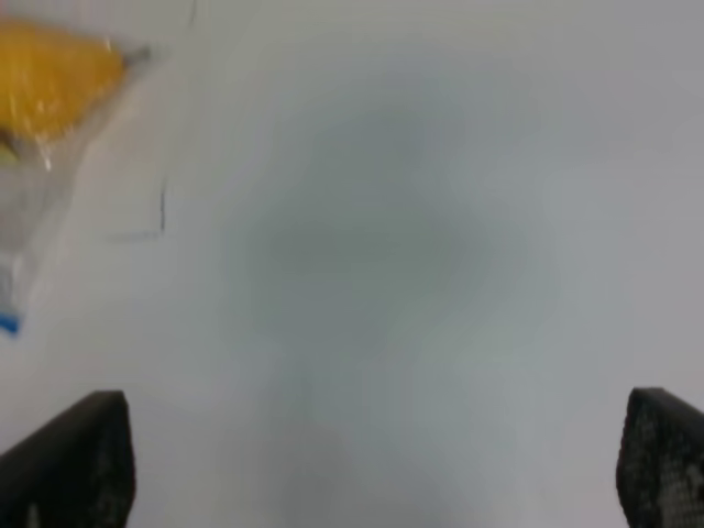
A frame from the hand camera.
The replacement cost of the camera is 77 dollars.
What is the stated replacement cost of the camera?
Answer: 77 dollars
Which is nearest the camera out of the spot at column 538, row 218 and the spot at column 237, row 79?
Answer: spot at column 538, row 218
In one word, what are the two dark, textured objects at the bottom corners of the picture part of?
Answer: Gripper
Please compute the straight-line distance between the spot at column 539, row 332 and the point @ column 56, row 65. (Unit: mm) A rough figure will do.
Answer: 378
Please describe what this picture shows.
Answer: The picture shows a mostly empty, pale surface with a clear plastic bag and a yellow item at the upper left, and two dark gripper fingers at the bottom corners.
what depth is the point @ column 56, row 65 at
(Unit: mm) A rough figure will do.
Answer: 479
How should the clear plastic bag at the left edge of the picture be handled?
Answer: It should be grasped gently but securely so that the thin plastic does not tear or slip.
